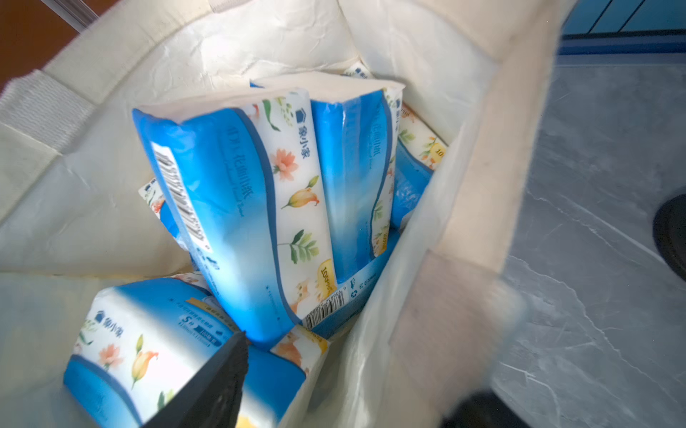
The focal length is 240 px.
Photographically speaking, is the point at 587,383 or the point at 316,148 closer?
the point at 316,148

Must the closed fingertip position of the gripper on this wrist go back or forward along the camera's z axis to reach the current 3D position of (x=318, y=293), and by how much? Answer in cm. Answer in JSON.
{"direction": "forward", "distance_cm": 7.0}

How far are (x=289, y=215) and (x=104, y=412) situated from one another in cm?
14.2

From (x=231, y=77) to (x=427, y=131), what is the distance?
0.166m

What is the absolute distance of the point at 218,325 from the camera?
14.4 cm

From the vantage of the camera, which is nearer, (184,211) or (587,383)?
(184,211)

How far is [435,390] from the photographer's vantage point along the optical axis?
0.074 m

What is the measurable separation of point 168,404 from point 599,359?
395 millimetres

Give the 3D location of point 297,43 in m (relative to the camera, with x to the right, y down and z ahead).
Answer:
(-0.030, -0.120, 0.187)

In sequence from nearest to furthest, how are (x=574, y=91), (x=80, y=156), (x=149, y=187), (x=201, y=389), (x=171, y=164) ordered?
(x=201, y=389)
(x=171, y=164)
(x=80, y=156)
(x=149, y=187)
(x=574, y=91)

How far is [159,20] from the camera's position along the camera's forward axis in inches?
6.45

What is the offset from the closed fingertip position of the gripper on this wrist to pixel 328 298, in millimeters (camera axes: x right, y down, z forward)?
(-6, 11, 83)

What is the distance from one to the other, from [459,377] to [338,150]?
0.108 meters

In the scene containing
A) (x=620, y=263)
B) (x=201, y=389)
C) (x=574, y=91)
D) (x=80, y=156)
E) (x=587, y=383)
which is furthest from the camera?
(x=574, y=91)

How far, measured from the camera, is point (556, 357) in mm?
267

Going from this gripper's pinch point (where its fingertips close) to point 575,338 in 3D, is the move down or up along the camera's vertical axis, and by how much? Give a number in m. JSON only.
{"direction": "down", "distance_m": 0.084}

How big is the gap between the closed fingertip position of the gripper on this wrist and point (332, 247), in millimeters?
75

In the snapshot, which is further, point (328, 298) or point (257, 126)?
point (328, 298)

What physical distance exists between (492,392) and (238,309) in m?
0.115

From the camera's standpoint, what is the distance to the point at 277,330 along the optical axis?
146 mm

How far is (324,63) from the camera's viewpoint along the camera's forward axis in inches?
7.88

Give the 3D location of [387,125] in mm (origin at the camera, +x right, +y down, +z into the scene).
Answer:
(33, -50, 152)

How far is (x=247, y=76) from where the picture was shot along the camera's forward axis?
20.0cm

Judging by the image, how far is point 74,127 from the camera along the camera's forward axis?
0.149 metres

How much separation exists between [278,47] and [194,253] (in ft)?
0.508

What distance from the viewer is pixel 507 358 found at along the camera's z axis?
0.276 metres

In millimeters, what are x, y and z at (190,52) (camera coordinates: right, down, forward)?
(-110, -111, 182)
